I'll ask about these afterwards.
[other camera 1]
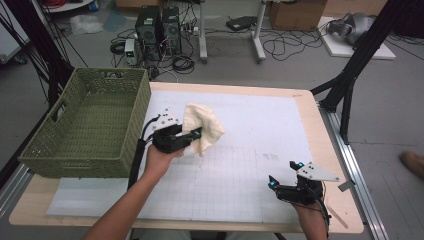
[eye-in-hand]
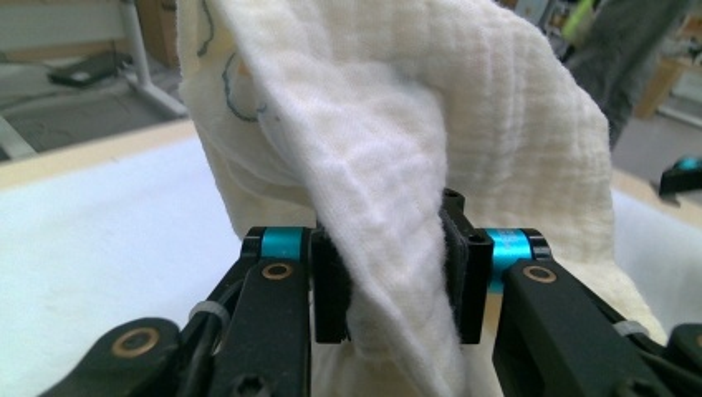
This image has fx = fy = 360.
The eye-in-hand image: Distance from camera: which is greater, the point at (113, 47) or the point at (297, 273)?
The point at (113, 47)
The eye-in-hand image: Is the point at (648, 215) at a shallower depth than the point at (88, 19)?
Yes
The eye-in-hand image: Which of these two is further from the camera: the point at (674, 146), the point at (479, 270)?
The point at (674, 146)
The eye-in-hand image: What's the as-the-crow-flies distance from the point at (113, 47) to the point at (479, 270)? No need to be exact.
92 in
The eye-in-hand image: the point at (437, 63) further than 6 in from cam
No
